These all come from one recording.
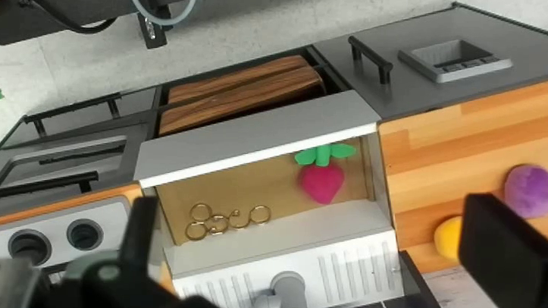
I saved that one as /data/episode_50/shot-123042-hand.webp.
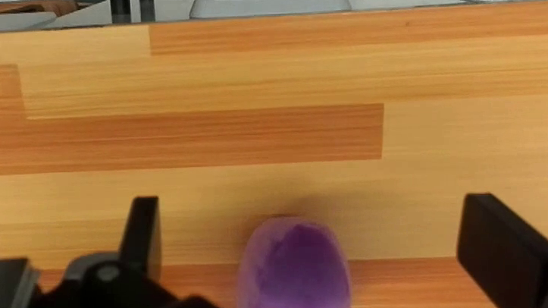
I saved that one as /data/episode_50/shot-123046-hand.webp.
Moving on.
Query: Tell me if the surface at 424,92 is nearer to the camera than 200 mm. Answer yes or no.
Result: no
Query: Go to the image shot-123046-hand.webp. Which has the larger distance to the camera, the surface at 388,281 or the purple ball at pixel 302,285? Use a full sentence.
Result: Of the surface at 388,281 and the purple ball at pixel 302,285, the camera is farther from the surface at 388,281.
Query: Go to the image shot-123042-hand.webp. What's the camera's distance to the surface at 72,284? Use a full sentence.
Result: The camera is separated from the surface at 72,284 by 112 mm.
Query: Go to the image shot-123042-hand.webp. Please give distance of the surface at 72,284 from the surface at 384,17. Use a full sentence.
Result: The surface at 384,17 lies at a distance from the surface at 72,284 of about 1248 mm.
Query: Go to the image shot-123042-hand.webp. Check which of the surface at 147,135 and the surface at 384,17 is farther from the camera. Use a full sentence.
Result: Between the surface at 147,135 and the surface at 384,17, the greater distance from the camera belongs to the surface at 384,17.
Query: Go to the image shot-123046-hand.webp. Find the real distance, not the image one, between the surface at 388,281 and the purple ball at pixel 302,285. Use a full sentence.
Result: A string stretched from the surface at 388,281 to the purple ball at pixel 302,285 would measure 82 mm.
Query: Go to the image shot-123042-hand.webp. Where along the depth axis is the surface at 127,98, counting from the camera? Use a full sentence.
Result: The z-distance from the camera to the surface at 127,98 is 1250 mm.
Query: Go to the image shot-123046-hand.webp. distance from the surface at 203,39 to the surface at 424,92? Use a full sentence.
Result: The estimated distance from the surface at 424,92 to the surface at 203,39 is 118 mm.
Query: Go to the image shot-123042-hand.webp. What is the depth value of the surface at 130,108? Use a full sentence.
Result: In camera coordinates, the surface at 130,108 has a depth of 1175 mm.
